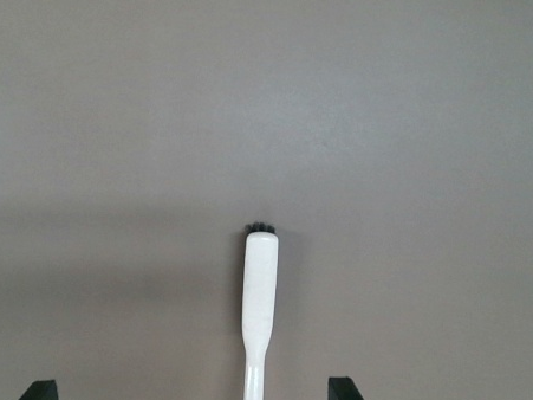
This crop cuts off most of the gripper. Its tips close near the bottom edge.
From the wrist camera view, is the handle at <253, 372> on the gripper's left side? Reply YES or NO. NO
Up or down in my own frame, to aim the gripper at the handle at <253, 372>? down
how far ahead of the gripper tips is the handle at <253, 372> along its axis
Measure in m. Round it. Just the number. 0.37
